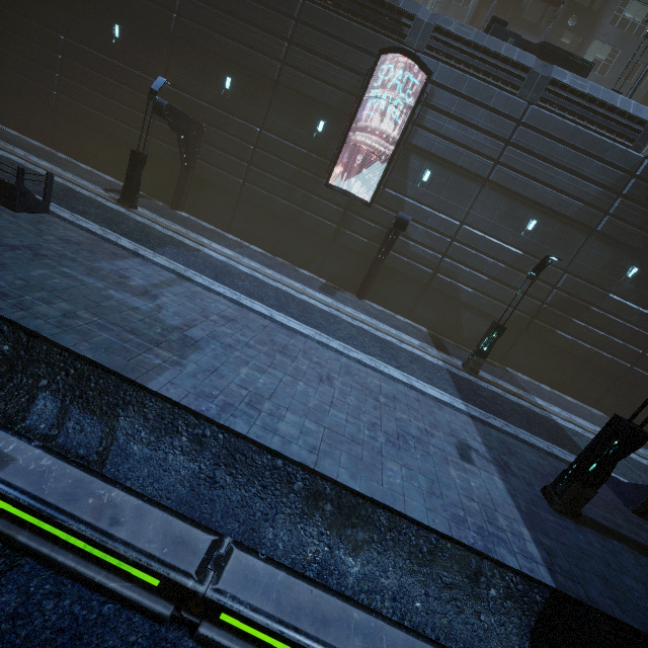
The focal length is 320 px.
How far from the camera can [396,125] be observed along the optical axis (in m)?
16.5

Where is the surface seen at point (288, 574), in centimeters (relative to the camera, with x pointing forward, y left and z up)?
(406, 45, -314)

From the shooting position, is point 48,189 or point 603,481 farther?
point 48,189

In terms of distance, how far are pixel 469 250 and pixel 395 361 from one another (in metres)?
9.55

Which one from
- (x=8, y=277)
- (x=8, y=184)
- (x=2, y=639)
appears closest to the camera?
(x=2, y=639)

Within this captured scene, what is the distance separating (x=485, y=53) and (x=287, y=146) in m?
10.5

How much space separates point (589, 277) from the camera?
17.2m

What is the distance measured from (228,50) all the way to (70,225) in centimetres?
1313

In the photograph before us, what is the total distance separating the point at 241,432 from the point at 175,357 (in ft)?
7.24

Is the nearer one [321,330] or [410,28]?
[321,330]

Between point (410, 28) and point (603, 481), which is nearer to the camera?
point (603, 481)

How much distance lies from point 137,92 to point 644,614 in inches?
1060

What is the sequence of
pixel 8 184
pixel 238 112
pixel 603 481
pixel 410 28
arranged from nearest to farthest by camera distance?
pixel 603 481, pixel 8 184, pixel 410 28, pixel 238 112

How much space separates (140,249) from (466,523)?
11.8m

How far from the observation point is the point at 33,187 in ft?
39.2

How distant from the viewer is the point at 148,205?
1728 cm

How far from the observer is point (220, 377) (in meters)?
6.48

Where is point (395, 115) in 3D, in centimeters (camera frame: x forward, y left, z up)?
(1653, -364, 1062)

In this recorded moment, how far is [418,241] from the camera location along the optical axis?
17828 mm

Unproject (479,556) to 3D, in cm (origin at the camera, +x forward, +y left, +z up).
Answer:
(530, -254, -380)

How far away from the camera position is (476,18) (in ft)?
89.0

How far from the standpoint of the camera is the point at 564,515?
729 cm

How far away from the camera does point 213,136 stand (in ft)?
59.0
